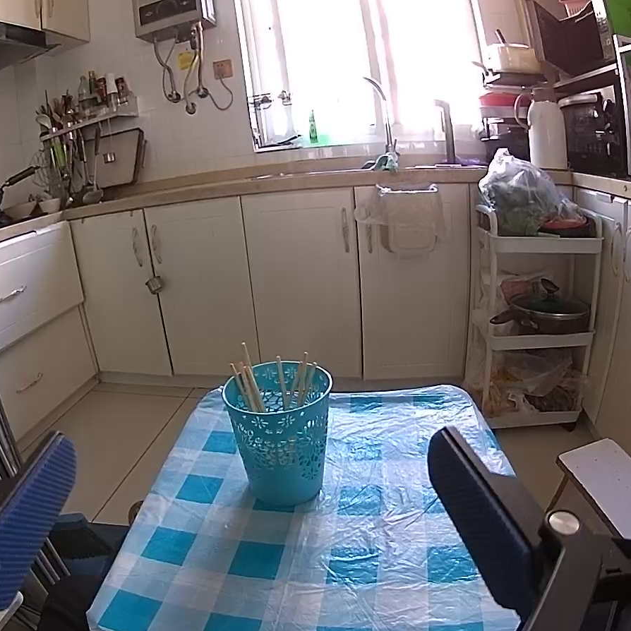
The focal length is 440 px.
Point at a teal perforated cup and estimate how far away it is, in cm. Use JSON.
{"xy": [279, 433], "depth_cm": 47.6}
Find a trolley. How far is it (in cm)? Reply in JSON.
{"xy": [540, 340], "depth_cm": 102.3}
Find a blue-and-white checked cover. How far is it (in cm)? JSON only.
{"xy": [310, 555], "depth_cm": 44.0}
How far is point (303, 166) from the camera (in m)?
1.801
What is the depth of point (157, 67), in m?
1.791
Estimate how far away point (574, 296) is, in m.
1.076
